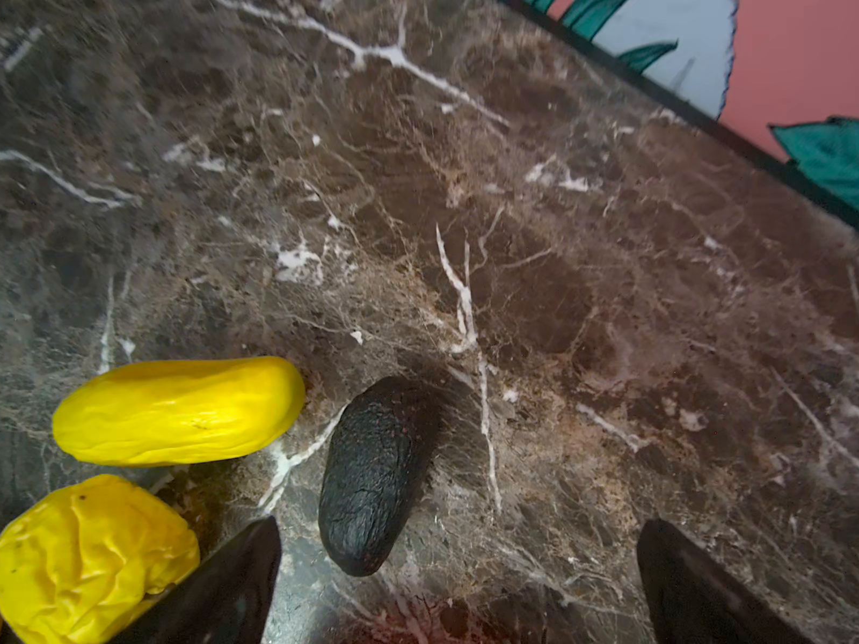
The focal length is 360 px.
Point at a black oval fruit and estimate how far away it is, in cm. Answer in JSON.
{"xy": [386, 432], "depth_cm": 17.6}
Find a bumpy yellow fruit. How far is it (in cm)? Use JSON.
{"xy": [168, 412], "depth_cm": 16.8}
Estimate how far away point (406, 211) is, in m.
0.245
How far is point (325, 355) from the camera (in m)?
0.225
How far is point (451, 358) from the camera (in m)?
0.225
